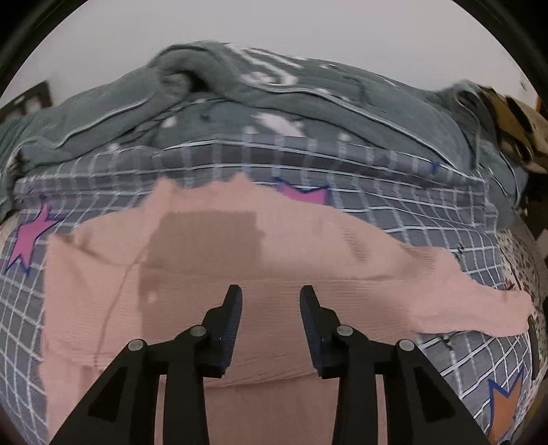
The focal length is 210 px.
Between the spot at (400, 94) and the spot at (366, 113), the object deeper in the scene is the spot at (400, 94).
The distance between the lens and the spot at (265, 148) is 265 mm.
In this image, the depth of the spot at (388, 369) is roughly 62 mm.
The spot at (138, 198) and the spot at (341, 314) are 296 mm apart.
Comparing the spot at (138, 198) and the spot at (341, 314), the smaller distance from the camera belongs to the spot at (341, 314).
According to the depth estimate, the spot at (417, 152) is 263 mm from the camera.
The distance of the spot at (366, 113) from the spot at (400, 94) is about 187 mm.
